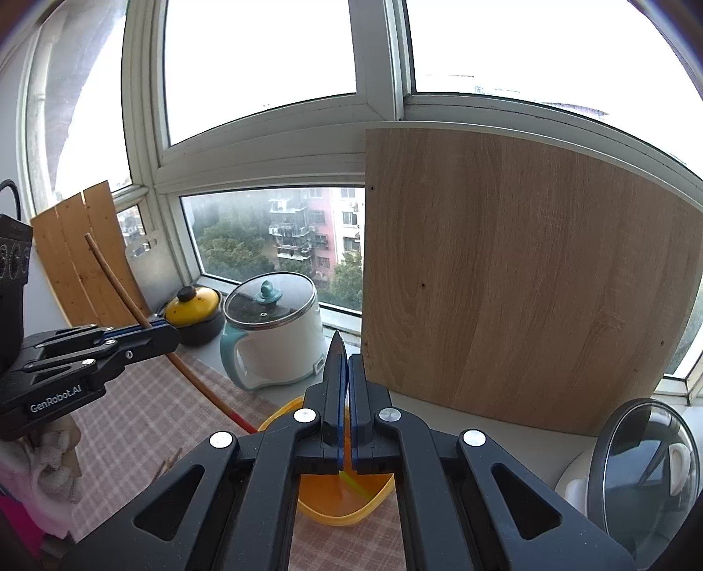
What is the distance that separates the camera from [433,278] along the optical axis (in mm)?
341

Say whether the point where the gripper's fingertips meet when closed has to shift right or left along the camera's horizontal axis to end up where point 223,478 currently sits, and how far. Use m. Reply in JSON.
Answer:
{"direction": "left", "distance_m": 0.032}

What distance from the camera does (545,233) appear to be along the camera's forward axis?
0.247 metres

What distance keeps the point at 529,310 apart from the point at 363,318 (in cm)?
24.7

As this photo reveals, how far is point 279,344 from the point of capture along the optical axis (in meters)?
0.415

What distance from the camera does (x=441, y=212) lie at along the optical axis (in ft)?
0.996

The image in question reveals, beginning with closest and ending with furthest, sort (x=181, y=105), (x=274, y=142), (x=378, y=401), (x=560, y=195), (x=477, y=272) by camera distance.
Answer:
(x=378, y=401) < (x=560, y=195) < (x=477, y=272) < (x=274, y=142) < (x=181, y=105)

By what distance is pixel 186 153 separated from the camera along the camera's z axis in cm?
51.4

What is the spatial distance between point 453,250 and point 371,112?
0.219 m

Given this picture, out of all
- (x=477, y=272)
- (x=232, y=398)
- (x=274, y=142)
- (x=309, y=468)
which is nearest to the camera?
(x=309, y=468)

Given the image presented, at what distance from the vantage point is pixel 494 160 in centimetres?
24.8

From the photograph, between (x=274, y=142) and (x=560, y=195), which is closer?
(x=560, y=195)

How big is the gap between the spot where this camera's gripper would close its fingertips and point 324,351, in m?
0.390

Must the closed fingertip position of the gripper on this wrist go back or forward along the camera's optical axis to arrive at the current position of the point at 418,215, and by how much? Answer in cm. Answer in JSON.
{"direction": "forward", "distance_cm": 19.1}

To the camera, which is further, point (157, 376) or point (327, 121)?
point (157, 376)

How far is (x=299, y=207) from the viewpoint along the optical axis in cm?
52.8

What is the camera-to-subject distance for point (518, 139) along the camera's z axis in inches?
8.75

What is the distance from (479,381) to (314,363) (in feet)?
0.938

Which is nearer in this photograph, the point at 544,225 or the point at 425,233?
the point at 544,225

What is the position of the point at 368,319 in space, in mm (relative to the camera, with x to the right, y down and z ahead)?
(34, 43, 416)

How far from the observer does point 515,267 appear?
0.280 metres

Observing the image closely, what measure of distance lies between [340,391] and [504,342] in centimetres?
31.6

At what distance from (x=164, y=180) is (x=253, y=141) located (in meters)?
0.393

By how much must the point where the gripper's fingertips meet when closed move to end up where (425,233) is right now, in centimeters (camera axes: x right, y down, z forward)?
(9.8, -11.1, 19.5)

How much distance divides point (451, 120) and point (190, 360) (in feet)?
2.219

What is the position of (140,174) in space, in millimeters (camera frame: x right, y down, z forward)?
(-629, -358, 587)

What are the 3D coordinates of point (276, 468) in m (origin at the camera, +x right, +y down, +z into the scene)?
(-0.018, 0.045, 0.056)
